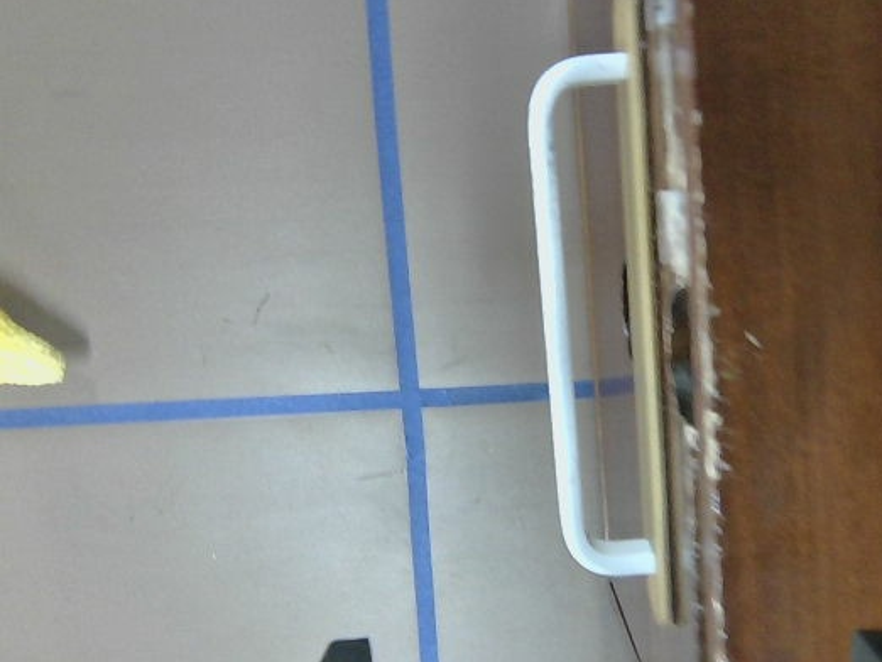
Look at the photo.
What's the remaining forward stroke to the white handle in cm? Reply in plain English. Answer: Projected onto the approach axis, the distance from the fingertips to the white handle comes to 10.0 centimetres.
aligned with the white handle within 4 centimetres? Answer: Yes.
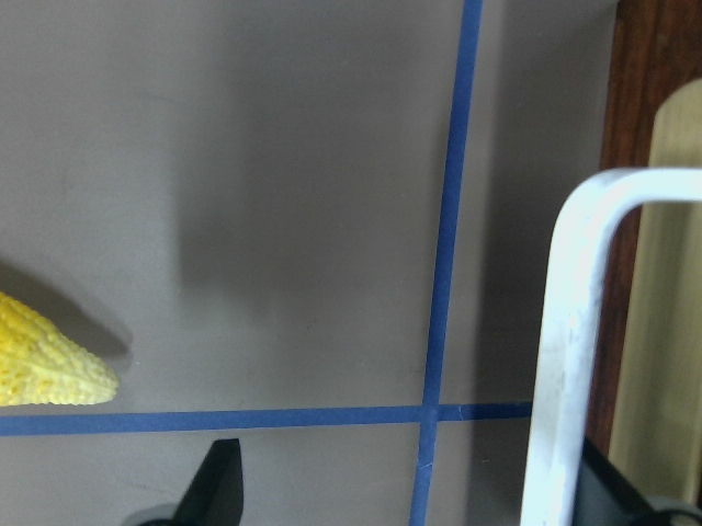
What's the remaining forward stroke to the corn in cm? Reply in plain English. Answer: Projected onto the approach axis, the distance from the fingertips to the corn comes to 4.1 centimetres.
